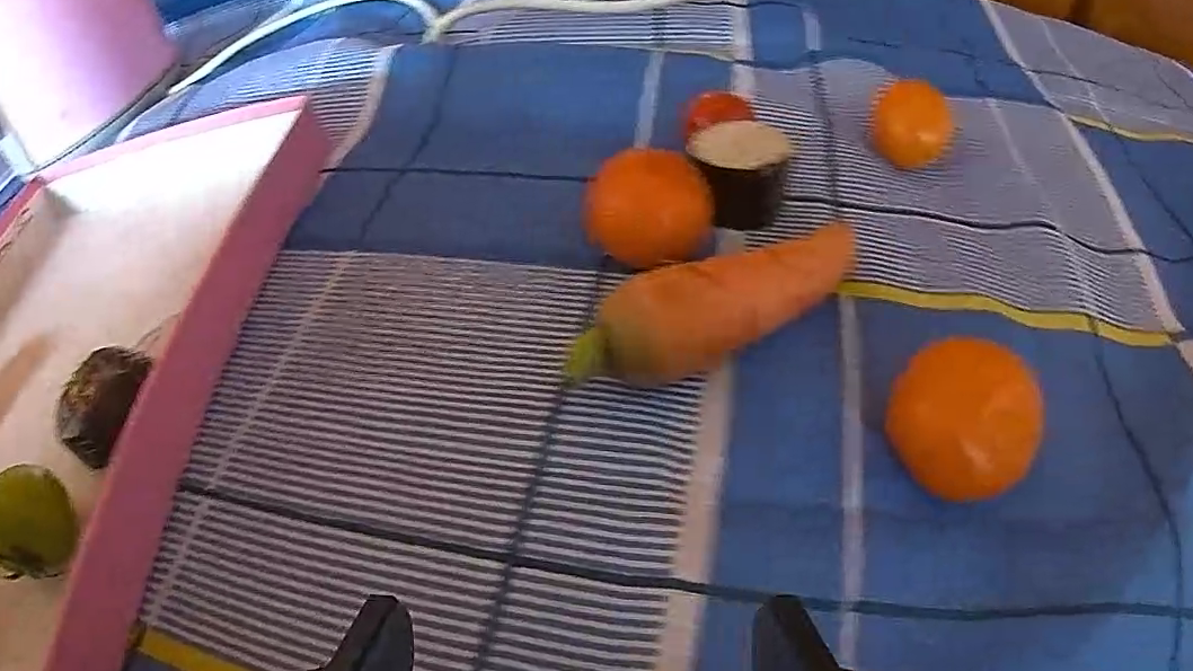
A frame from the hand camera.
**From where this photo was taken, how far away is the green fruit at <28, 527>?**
0.145 metres from the camera.

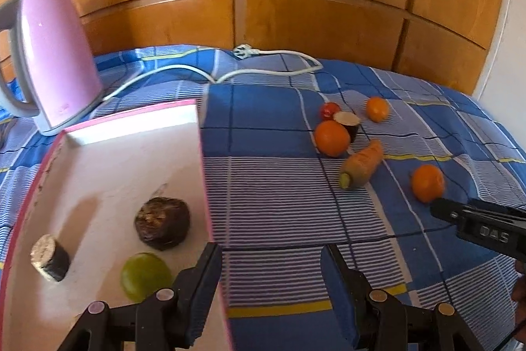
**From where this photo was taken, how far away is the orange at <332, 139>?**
0.233 metres from the camera.

